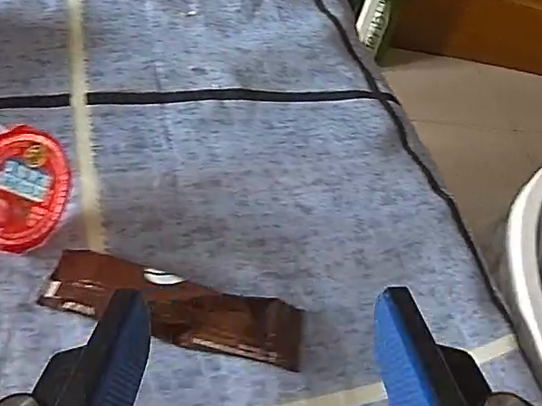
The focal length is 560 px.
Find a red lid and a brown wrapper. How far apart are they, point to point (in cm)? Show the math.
Red lid: pixel (12, 186), depth ≈ 17.9 cm
Brown wrapper: pixel (193, 316), depth ≈ 18.3 cm
Offset in the image plane ≈ 7.7 cm
Depth offset = 18.3 − 17.9 = 0.4 cm
Total distance = √(offset in the image plane² + depth offset²) = √(7.7² + 0.4²) = 7.7 cm
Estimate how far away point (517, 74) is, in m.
1.428
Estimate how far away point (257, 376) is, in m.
0.180
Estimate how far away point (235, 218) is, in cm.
22.3
